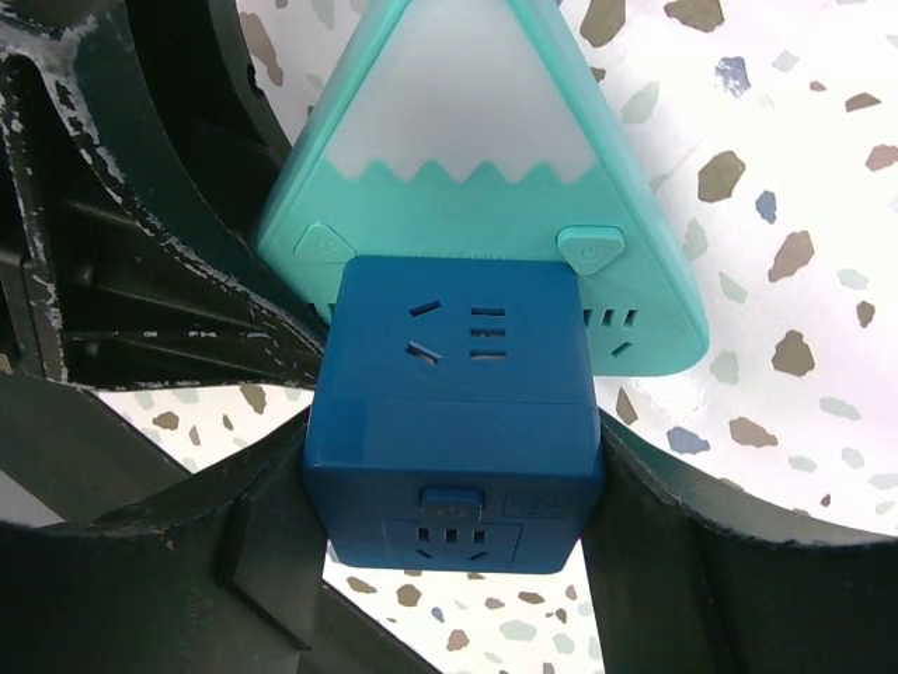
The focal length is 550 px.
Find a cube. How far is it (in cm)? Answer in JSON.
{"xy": [456, 407], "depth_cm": 11.0}
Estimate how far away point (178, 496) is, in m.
0.083
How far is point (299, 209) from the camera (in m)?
0.129
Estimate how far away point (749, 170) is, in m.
0.200
